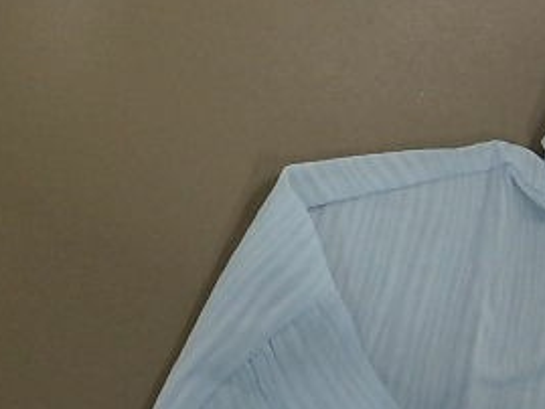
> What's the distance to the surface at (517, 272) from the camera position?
about 353 millimetres
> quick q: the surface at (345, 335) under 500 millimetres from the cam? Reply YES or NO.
YES
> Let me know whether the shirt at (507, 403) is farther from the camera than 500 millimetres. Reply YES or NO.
NO
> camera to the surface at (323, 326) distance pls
about 322 millimetres
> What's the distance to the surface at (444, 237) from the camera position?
about 345 millimetres
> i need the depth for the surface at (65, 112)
about 306 millimetres
